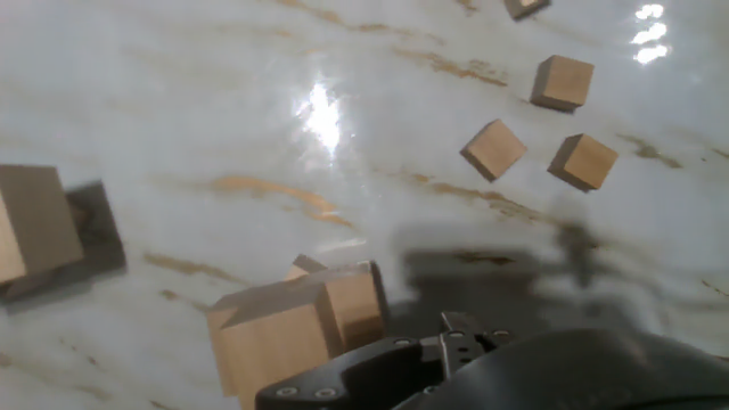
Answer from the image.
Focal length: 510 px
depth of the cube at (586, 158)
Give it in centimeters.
35.8 cm
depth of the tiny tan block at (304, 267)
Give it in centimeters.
36.3 cm
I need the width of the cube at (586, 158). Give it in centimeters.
3.5 cm
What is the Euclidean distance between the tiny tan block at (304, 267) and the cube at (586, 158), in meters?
0.210 m
